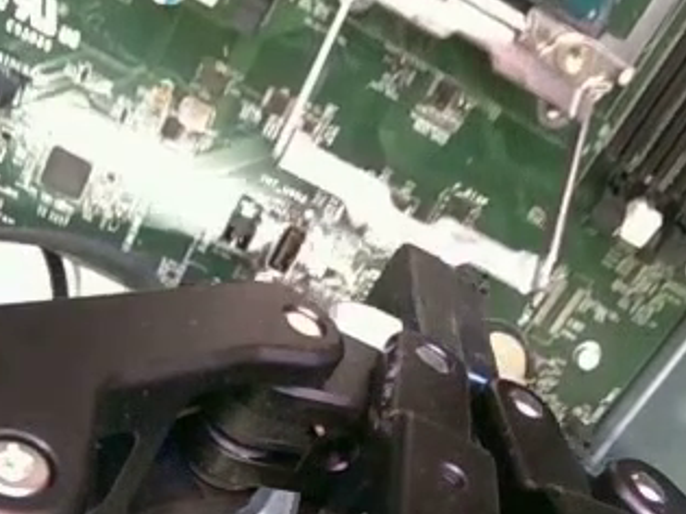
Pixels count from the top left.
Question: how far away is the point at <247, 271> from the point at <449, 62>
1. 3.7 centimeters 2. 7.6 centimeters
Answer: 2

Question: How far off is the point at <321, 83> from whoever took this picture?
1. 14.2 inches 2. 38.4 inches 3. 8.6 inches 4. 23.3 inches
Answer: 3

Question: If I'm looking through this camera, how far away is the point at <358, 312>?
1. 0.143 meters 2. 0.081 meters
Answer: 1

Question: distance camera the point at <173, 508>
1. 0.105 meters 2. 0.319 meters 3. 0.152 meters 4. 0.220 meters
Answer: 1

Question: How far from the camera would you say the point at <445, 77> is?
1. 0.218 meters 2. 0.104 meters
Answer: 1

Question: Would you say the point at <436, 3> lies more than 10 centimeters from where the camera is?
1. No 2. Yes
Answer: 2

